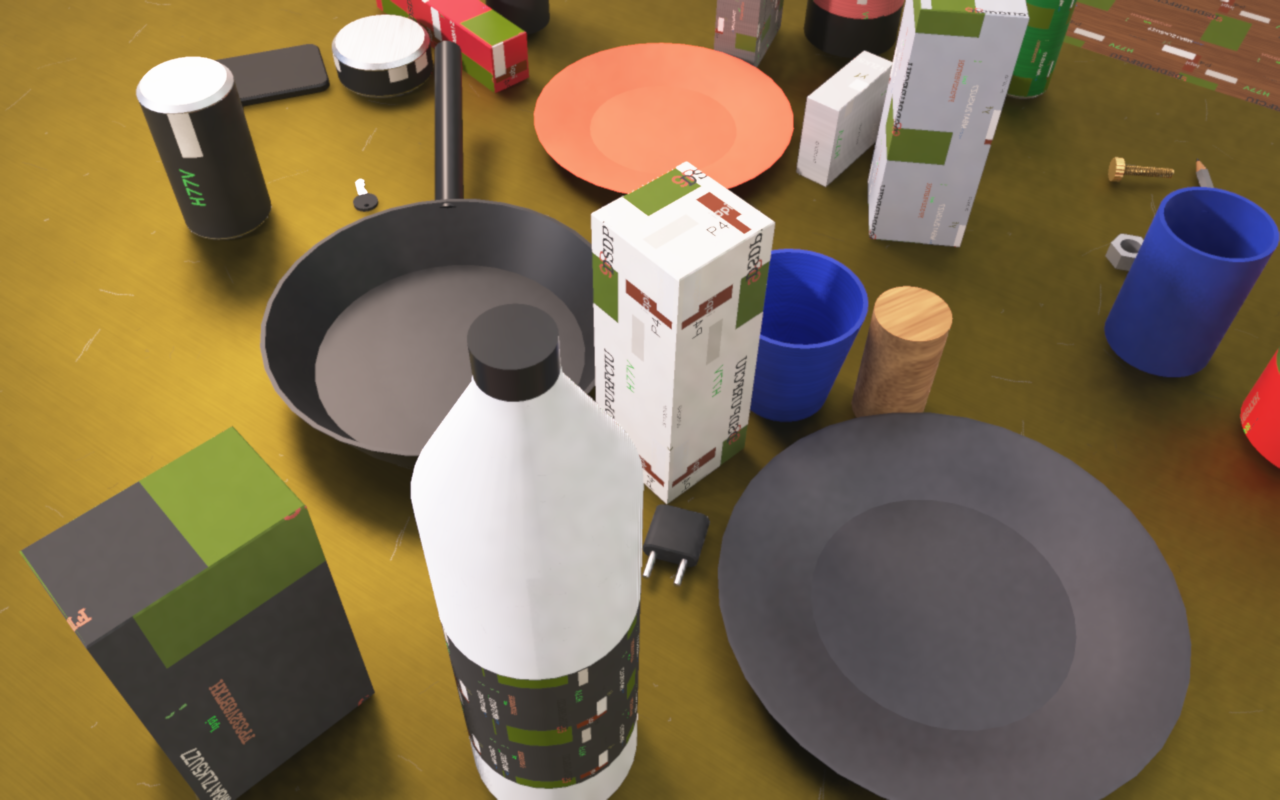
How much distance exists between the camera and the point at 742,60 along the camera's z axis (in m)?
1.01

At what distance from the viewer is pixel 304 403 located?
0.72 m

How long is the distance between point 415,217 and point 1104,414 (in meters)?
0.51

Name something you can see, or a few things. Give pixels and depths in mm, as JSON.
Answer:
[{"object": "bottle", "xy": [536, 565], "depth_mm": 395}, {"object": "box", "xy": [679, 321], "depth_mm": 579}]

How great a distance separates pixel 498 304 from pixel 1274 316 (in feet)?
1.86

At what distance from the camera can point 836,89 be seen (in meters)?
0.87

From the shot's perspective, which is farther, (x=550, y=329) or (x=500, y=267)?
(x=500, y=267)

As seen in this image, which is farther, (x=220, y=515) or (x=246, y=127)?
(x=246, y=127)

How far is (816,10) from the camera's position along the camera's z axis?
1022 millimetres

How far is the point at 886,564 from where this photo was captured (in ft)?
2.20

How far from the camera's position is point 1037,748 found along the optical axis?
59.0cm

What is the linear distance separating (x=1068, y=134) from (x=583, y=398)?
0.72m

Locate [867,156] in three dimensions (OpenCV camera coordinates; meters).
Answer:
(0.191, -0.204, 0.937)

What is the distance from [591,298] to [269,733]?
0.36m

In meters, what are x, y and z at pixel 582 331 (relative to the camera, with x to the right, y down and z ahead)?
(-0.041, -0.049, 0.792)

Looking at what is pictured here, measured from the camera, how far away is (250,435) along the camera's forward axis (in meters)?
0.73

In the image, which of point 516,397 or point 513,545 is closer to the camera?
point 516,397

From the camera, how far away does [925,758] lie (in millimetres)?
584
